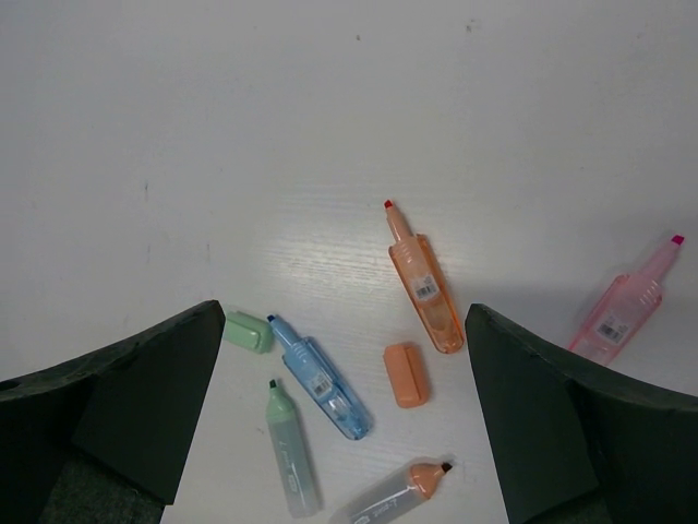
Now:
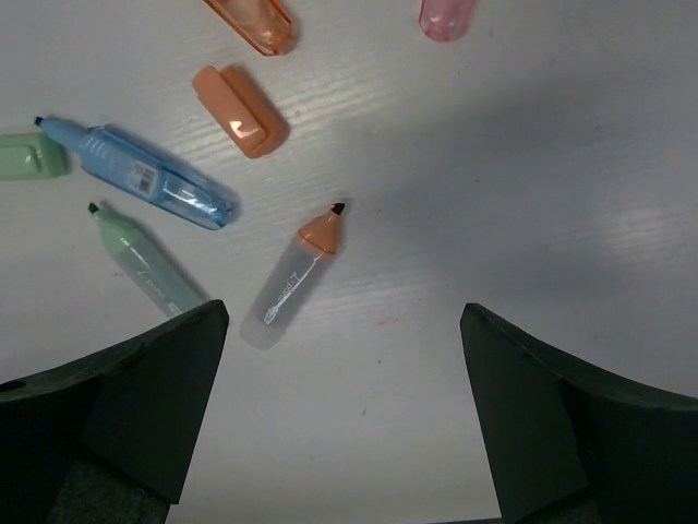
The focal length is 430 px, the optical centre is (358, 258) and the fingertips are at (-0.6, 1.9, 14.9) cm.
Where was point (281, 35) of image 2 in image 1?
[453, 344]
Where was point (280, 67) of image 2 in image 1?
[444, 360]
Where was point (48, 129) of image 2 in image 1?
[274, 326]
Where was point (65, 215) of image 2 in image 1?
[249, 376]
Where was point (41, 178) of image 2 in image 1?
[253, 351]
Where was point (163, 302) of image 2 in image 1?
[285, 472]
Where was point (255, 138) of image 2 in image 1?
[409, 397]
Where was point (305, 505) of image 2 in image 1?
out of view
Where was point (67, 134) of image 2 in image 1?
[285, 336]
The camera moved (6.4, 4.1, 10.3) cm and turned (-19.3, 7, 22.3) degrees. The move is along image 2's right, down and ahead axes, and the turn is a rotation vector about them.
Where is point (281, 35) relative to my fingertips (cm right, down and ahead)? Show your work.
Same point in image 1: (453, 344)
Lens distortion: small
Corrected for the turn = (453, 344) rotated by (19.3, -7, -22.3) degrees = (397, 169)
Disparity in y = 169 − 35 = 134 px
Pixels from centre = 169 − 258 = -89 px
Depth = (focal length × move down − pixels from centre × move ahead) ÷ disparity = (430 × 4.1 − (-89) × 10.3) ÷ 134 = (1763 − (-916.7)) ÷ 134 = 2679.7 ÷ 134 = 20.0 cm
Right of the camera = (x − centre x) × depth ÷ focal length = (281 − 358) × 20.0 ÷ 430 = -3.6 cm
Down from the camera = (y − centre y) × depth ÷ focal length = (35 − 258) × 20.0 ÷ 430 = -10.4 cm
Offset = (right, down, depth) − fingertips = (-3.6, -10.4, 20.0) − (-0.6, 1.9, 14.9) = (-3.0, -12.3, 5.1) cm
Is that point where the fingertips would close? no
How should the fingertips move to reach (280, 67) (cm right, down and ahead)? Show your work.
Same point in image 1: (444, 360)
Lens distortion: small
Corrected for the turn = (444, 360) rotated by (19.3, -7, -22.3) degrees = (394, 187)
Disparity in y = 187 − 67 = 120 px
Pixels from centre = 187 − 258 = -71 px
Depth = (focal length × move down − pixels from centre × move ahead) ÷ disparity = (430 × 4.1 − (-71) × 10.3) ÷ 120 = (1763 − (-731.3)) ÷ 120 = 2494.3 ÷ 120 = 20.8 cm
Right of the camera ≈ -3.8 cm
Down from the camera ≈ -9.4 cm
Offset = (right, down, depth) − fingertips = (-3.8, -9.4, 20.8) − (-0.6, 1.9, 14.9) = (-3.2, -11.3, 5.9) cm
Is that point where the fingertips would close? no
